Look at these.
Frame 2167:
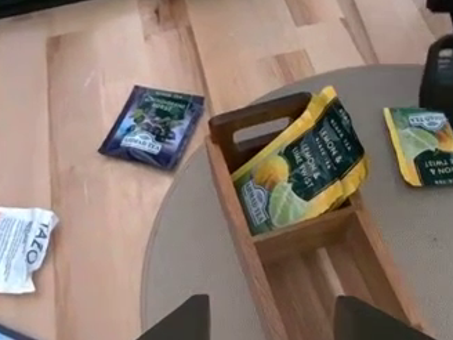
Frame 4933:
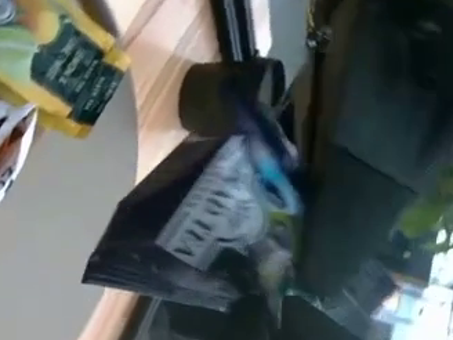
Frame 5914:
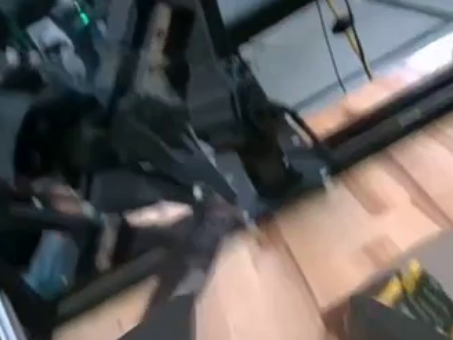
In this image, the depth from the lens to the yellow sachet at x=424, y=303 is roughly 297 millimetres.
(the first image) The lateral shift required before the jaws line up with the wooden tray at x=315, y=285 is 42 millimetres to the right.
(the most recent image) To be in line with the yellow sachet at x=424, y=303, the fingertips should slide 116 millimetres to the right.
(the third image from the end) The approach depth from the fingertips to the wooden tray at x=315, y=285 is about 166 millimetres.
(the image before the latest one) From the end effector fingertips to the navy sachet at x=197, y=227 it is 28 millimetres.
